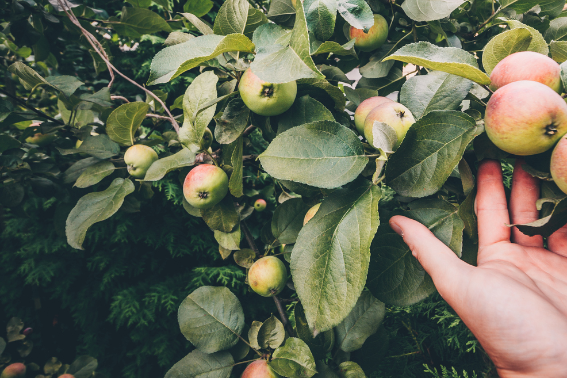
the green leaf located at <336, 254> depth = 28.3 centimetres
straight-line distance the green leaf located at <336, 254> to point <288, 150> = 8.4 centimetres
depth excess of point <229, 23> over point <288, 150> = 5.6 centimetres
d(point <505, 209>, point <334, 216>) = 14.3 centimetres
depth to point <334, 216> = 29.7 centimetres
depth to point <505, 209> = 31.7 centimetres
